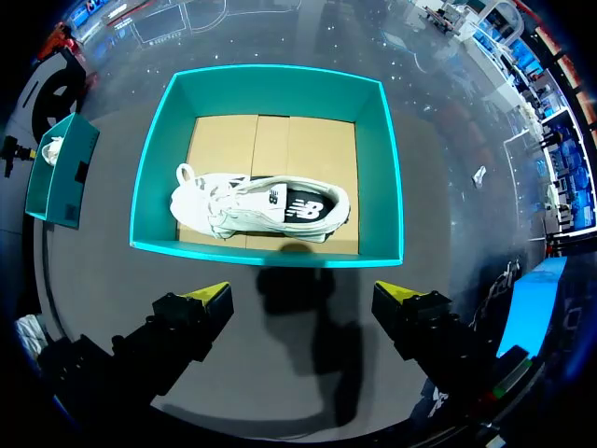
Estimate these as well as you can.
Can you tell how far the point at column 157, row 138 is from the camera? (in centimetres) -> 22.9cm
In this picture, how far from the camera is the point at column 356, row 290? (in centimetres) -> 35.6cm
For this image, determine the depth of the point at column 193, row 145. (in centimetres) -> 35.0cm
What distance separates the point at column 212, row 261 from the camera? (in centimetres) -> 33.2cm
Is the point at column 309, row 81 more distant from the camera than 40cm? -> no
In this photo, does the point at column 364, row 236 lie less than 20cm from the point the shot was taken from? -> no
